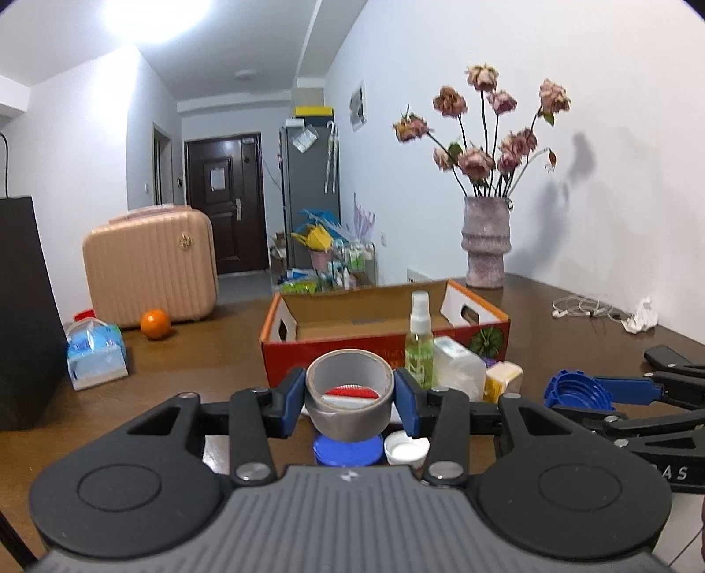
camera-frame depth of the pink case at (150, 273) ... 59.0 centimeters
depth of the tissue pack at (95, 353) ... 38.0 centimeters
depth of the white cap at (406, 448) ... 26.9 centimeters
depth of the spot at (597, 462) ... 5.0 centimeters
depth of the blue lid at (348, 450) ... 27.2 centimeters
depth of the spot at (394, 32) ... 144.8 centimeters
